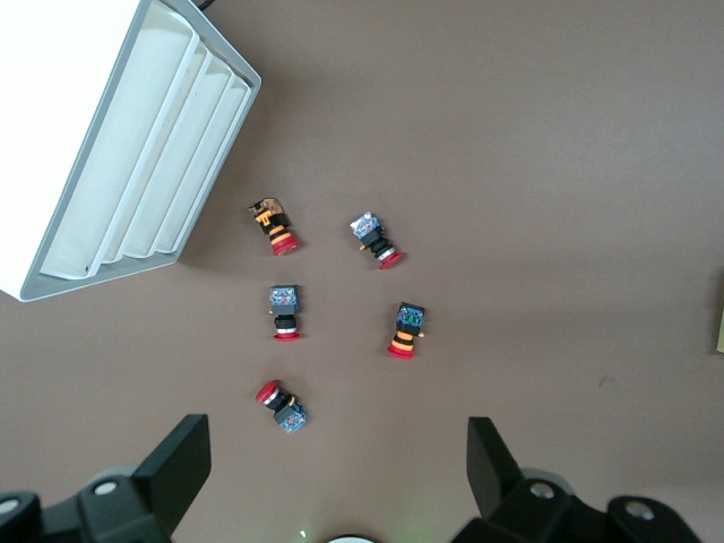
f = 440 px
- the spot at pixel (489, 391) z distance from camera (cm): 65.9
- depth reading for the spot at pixel (404, 43) (cm): 58.6
- front-most of the spot at pixel (128, 172), the spot at pixel (388, 315): spot at pixel (128, 172)
- the spot at pixel (459, 98) z-depth (cm): 59.5
- camera range to the spot at pixel (704, 419) (cm): 65.6
- the spot at pixel (419, 156) z-depth (cm): 60.8
- Euclidean distance the spot at pixel (489, 391) to the spot at pixel (704, 419) (cm): 32.7
